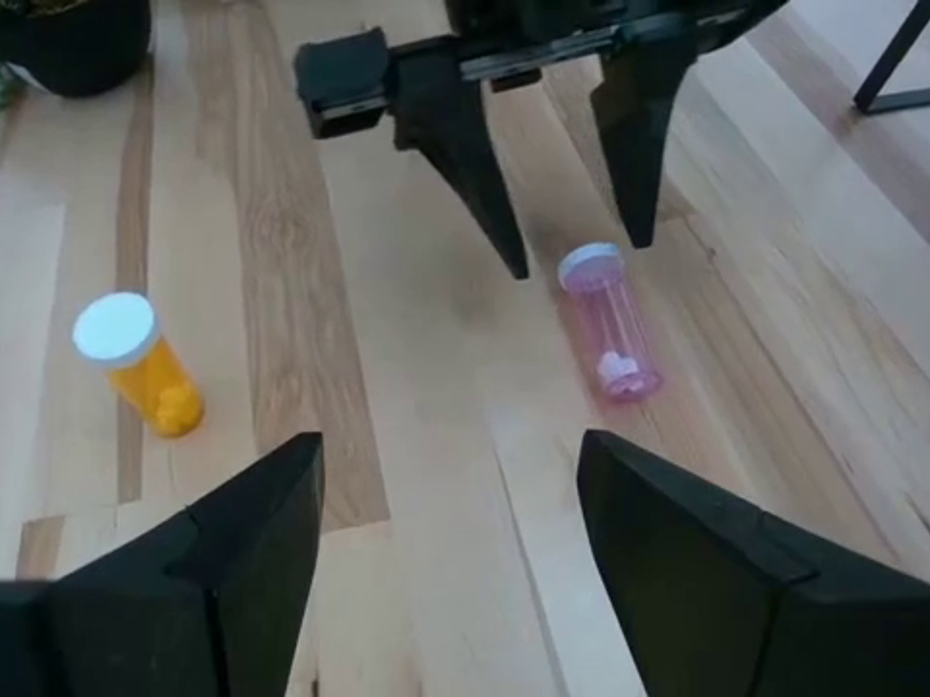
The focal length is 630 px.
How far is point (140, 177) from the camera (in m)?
0.33
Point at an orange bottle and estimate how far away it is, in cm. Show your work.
Location: (119, 337)
Endpoints: (111, 383), (171, 350)
Apparent size = √((171 - 111)² + (383 - 350)²) = 68 px
Real size ≈ 2.2 cm
Depth = focal length · real size / apparent size = 630 · 2.2 / 68 = 20.4 cm
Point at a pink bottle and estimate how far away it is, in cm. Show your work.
Location: (591, 268)
Endpoints: (582, 245), (634, 400)
Apparent size = √((634 - 582)² + (400 - 245)²) = 163 px
Real size ≈ 6.5 cm
Depth = focal length · real size / apparent size = 630 · 6.5 / 163 = 25.1 cm
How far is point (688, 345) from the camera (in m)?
0.26
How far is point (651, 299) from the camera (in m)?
0.27
